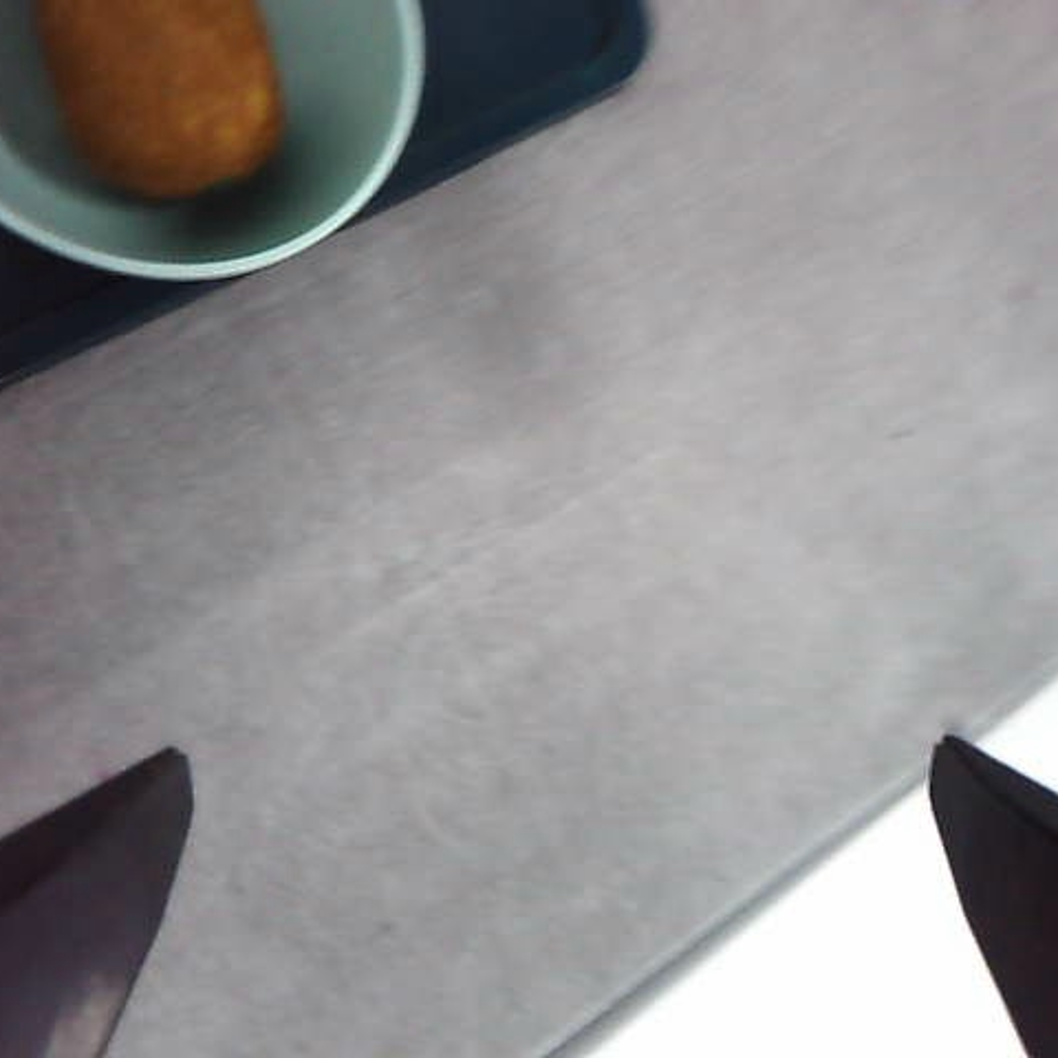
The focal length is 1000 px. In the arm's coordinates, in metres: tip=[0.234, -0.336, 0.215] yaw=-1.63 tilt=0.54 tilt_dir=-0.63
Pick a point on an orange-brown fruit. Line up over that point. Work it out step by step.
Orange-brown fruit: pixel (162, 89)
Going straight down, the gripper lands at: (381, 682)
Error right in the picture ~ -0.060 m
Error up in the picture ~ 0.148 m
Picture right, in the arm's axes = (cos(yaw), sin(yaw)) = (cos(-1.63), sin(-1.63)) = (-0.059, -0.998)
Picture up, in the arm's axes = (-sin(yaw), cos(yaw)) = (0.998, -0.059)
Move = error right * picture right + error up * picture up = -0.060 * (-0.059, -0.998) + 0.148 * (0.998, -0.059) = (0.151, 0.051) m
New position = tip + move = (0.234, -0.336) + (0.151, 0.051) = (0.385, -0.285) m
Distance to move = sqrt(0.151**2 + 0.051**2) = 0.159 m
Already lined up (within 0.02 m)? 0.159 >= 0.02, so no
